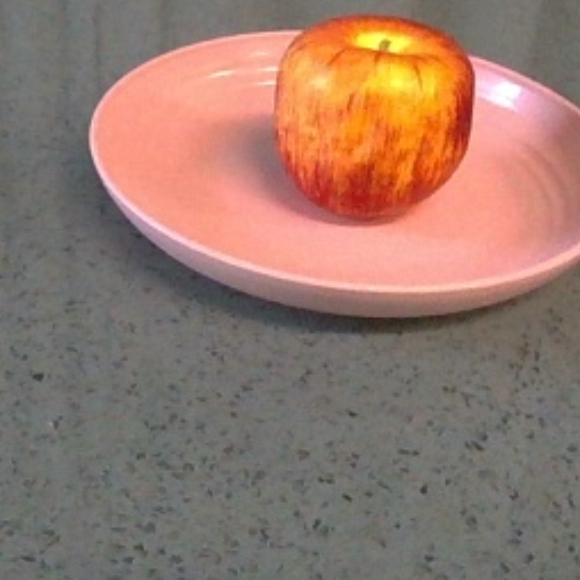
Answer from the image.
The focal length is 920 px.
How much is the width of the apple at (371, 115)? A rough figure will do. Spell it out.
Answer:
sixty-six millimetres
